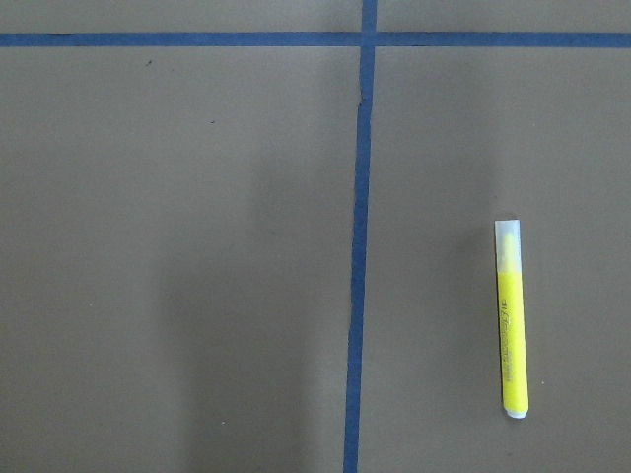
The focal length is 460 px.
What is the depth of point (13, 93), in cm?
34.4
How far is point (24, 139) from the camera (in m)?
0.344
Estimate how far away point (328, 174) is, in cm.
32.6
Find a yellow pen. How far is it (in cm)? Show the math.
Location: (507, 229)
Endpoints: (506, 221), (516, 418)
Size in pixels = √((516 − 506)² + (418 − 221)²) = 197 px
Physical size ≈ 13.4 cm
Distance from the camera = focal length × physical size ÷ size in pixels = 460 × 13.4 ÷ 197 = 31.3 cm
